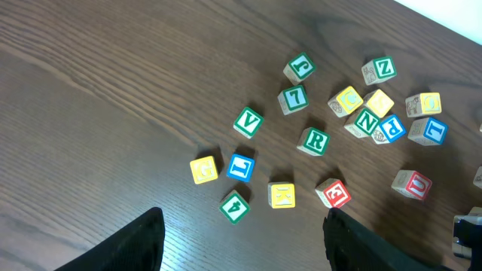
Q: the animal-picture cube at (300, 68) relative to the jaws, all three axes please
Use centimetres. Count right and up and forward as positive.
A: (7.9, 0.8, 27.2)
Q: how far r the fingers from the yellow cube at (203, 165)
Use centimetres.
A: 22.5
Q: State the distance between the gripper fingertips and the blue-faced cube at (242, 164). Use centimetres.
A: 22.2
